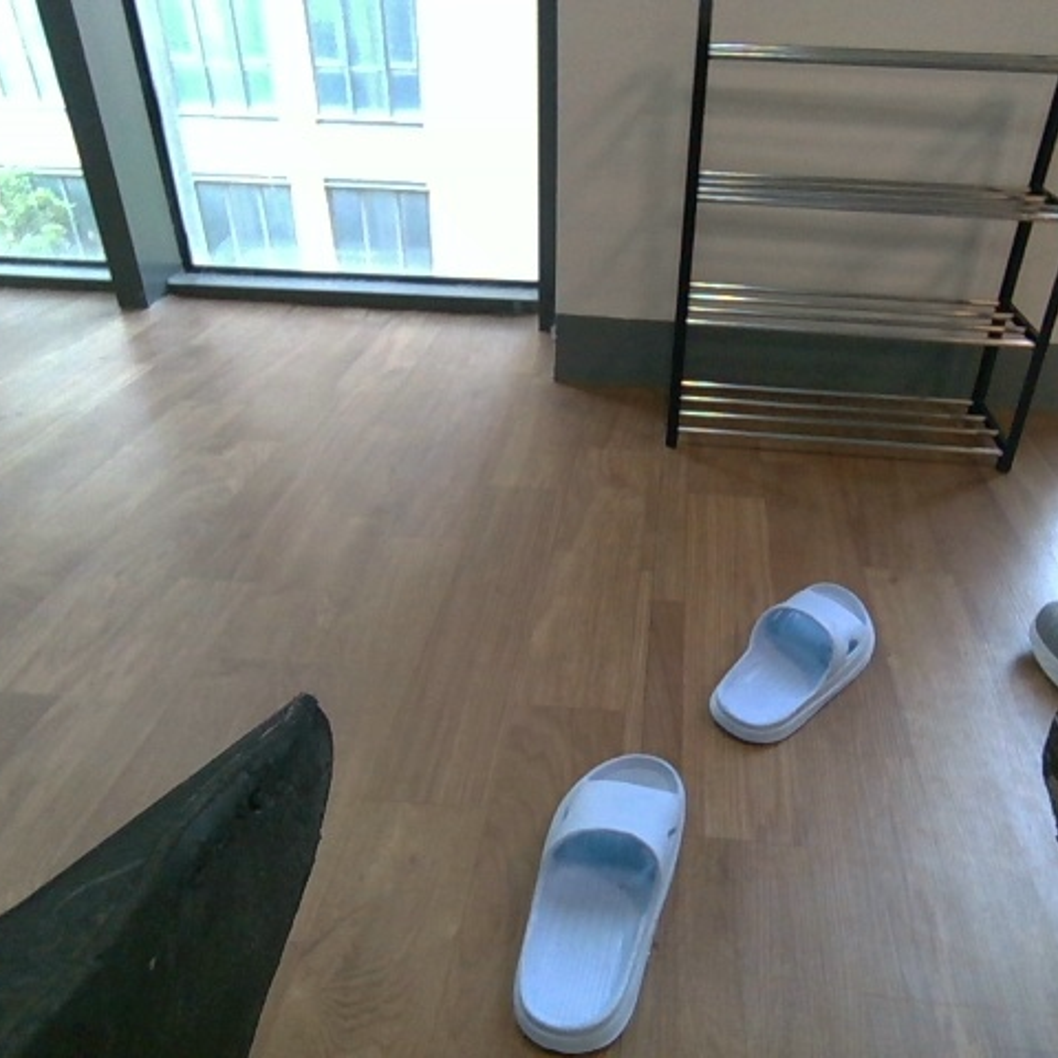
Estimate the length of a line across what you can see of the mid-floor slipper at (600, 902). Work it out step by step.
True span: about 8.9 cm
Endpoints: (537, 884), (658, 919)
Span in pixels = sqrt((658 - 537)^2 + (919 - 884)^2) = 126 px
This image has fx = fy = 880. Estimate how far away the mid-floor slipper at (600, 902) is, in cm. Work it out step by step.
Depth = focal length * true span / span in pixels = 880 * 8.9 / 126 = 62.2 cm
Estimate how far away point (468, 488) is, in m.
1.180
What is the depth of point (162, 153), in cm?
183.2
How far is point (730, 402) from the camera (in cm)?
142.5
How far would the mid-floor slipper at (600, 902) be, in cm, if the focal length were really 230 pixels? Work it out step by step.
Depth = focal length * true span / span in pixels = 230 * 8.9 / 126 = 16.2 cm
